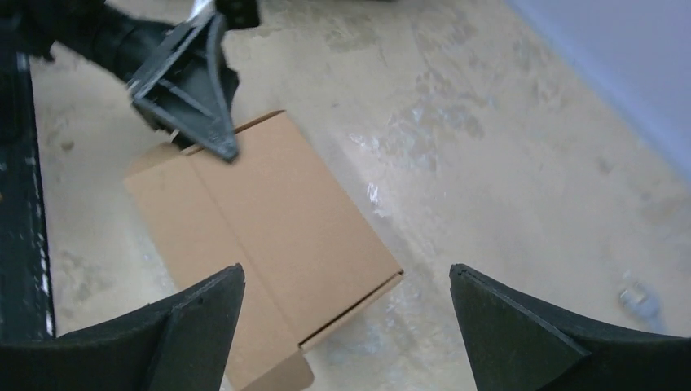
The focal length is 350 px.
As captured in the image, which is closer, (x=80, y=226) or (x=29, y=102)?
(x=80, y=226)

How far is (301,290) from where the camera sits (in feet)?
0.822

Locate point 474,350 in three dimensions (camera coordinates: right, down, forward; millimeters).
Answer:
(42, 52, 120)

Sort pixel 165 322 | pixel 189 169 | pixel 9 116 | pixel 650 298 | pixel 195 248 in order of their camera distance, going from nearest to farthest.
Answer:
pixel 165 322
pixel 195 248
pixel 189 169
pixel 650 298
pixel 9 116

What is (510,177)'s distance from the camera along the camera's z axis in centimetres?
42.3

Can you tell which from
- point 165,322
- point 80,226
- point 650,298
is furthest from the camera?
point 80,226

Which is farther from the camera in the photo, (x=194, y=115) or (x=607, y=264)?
(x=607, y=264)

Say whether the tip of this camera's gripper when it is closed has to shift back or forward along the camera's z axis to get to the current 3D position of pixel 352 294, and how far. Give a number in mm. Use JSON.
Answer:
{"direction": "forward", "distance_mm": 108}

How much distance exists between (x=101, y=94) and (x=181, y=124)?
0.319 m

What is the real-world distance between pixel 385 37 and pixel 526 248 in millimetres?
360

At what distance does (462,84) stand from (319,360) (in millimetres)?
395

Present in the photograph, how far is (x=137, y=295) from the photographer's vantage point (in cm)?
36.8

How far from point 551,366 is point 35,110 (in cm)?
64.4

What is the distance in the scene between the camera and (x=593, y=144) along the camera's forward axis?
1.457 ft

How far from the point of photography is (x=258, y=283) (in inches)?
9.77

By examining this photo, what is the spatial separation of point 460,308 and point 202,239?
0.194 metres

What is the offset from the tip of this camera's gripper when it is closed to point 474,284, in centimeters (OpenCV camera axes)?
(4.4, -0.7, -2.7)

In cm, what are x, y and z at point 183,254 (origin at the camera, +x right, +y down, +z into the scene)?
(-11.9, 3.9, 25.0)

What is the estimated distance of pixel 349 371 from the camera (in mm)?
335

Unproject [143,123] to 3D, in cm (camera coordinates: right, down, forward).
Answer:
(-27.8, -10.1, 46.7)

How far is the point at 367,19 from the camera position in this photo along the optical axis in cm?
55.1

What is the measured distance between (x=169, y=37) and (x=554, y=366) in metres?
0.341

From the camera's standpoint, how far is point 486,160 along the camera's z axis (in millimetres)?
435

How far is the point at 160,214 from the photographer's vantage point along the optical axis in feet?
0.854

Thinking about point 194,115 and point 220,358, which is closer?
point 220,358

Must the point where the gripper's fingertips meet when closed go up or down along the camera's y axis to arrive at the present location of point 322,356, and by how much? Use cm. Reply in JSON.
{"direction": "down", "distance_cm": 11.6}

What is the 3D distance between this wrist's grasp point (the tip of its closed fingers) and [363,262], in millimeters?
120
